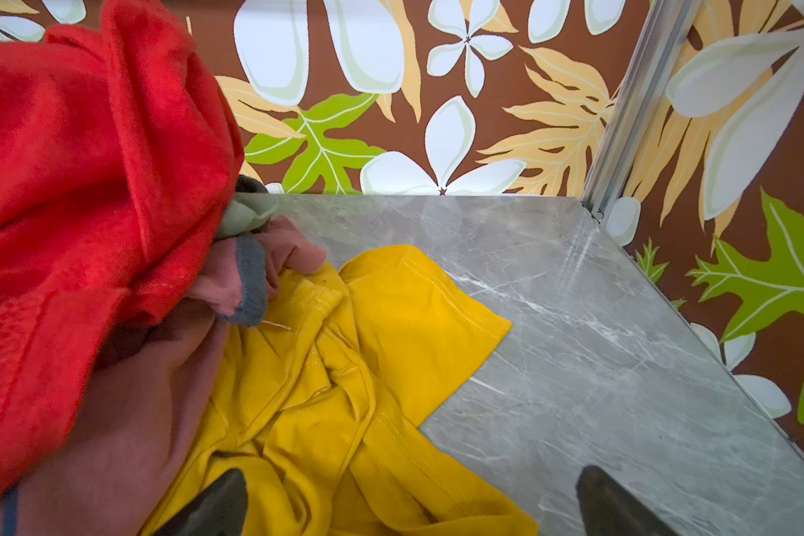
My fingers vs the big red cloth at <88, 147>: how far apart, left to right? -> left by 103 millimetres
How far ahead of the fingertips, along the approach axis, is the big red cloth at <88, 147>? -> 57 millimetres
From the hand camera, give the big red cloth at <88, 147>'s vertical offset from the gripper centerline. -> up by 79 millimetres
